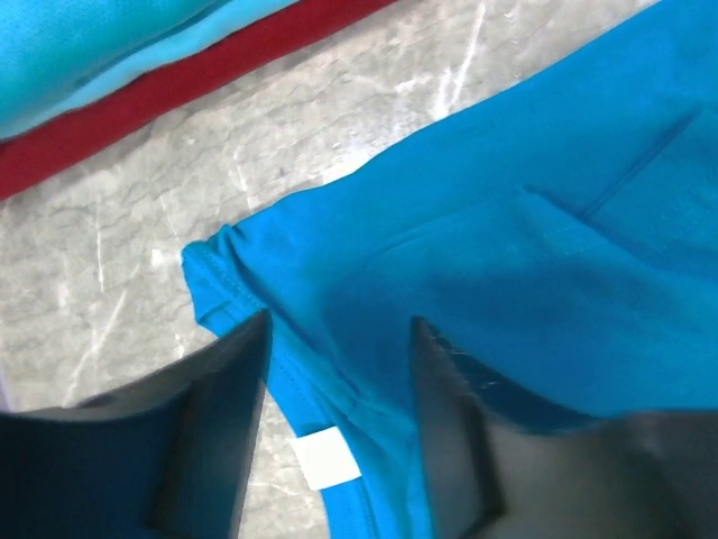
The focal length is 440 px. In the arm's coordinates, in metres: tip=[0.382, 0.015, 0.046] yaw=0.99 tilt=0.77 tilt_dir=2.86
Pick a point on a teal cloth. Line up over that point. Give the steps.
Teal cloth: pixel (68, 51)
Spot straight below the gripper: (361, 307)
Error right in the image: about -0.071 m
Error up in the image: about 0.084 m
Image right, in the arm's axes = (cos(yaw), sin(yaw)) = (cos(0.99), sin(0.99)) = (0.549, 0.836)
Image up, in the arm's axes = (-sin(yaw), cos(yaw)) = (-0.836, 0.549)
Move = error right * image right + error up * image up = -0.071 * (0.549, 0.836) + 0.084 * (-0.836, 0.549) = (-0.109, -0.013) m
New position = tip + move = (0.382, 0.015) + (-0.109, -0.013) = (0.273, 0.002) m
Length of the move = sqrt((-0.109)^2 + (-0.013)^2) = 0.110 m
Already lined up (within 0.02 m)? 0.110 >= 0.02, so no
